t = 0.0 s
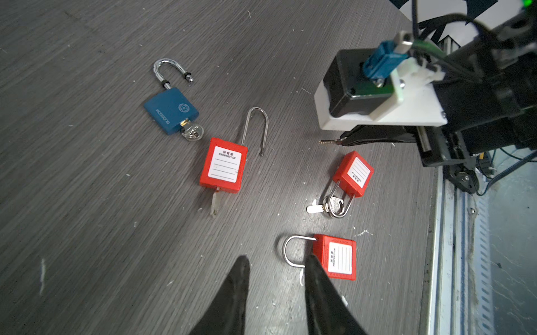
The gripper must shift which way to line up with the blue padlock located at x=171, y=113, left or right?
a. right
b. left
b
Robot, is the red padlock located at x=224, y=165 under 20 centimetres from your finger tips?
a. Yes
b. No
a
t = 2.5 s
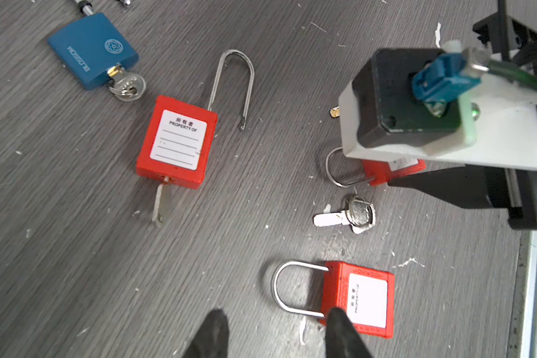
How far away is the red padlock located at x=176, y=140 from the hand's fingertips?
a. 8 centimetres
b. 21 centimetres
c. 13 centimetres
c
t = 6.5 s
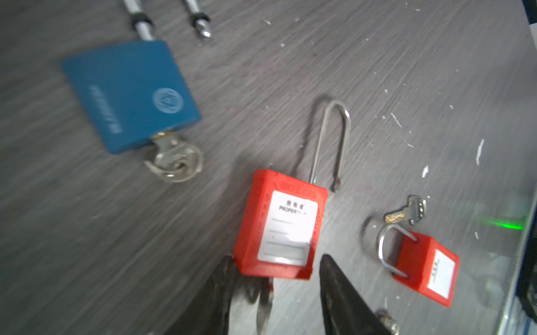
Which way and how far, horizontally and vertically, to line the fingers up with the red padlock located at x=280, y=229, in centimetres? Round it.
Right: 0 centimetres and up: 2 centimetres
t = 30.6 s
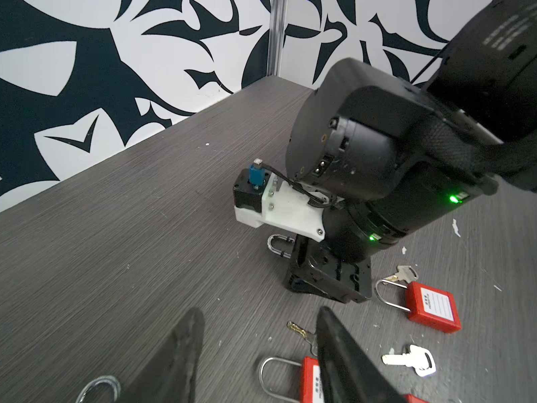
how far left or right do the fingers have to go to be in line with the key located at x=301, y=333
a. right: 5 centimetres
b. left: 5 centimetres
a
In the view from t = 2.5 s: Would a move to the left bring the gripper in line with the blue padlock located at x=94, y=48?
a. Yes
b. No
a
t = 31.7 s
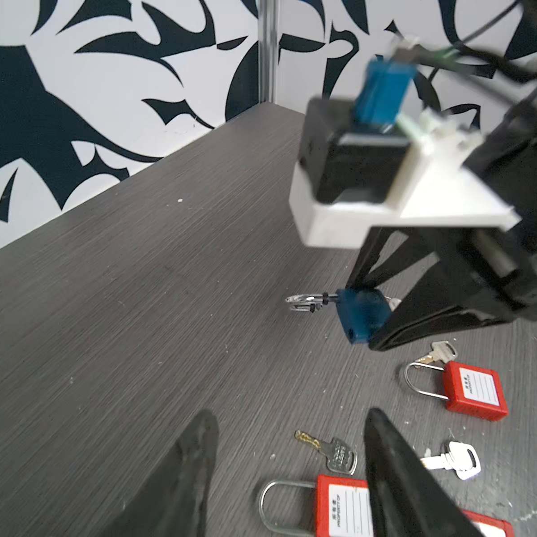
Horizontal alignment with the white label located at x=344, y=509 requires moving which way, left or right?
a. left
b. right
b
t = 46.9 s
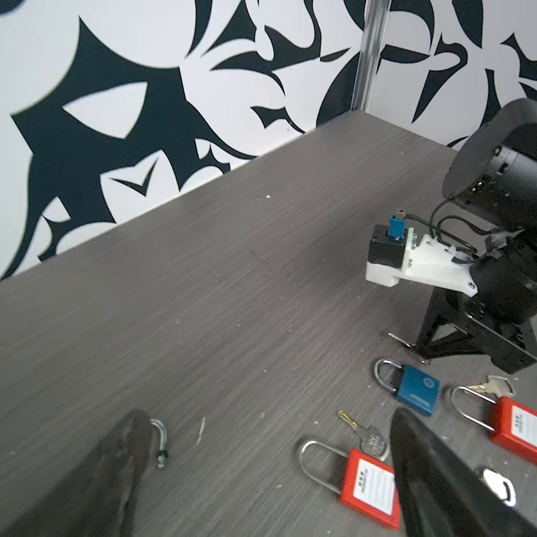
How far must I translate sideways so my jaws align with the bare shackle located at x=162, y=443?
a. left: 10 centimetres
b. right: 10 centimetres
a
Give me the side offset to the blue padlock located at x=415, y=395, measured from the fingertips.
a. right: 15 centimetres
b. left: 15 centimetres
a
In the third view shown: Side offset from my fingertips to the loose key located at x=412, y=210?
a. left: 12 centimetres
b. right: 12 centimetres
b
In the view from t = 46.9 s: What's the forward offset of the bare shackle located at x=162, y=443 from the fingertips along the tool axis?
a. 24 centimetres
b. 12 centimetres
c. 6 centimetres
b
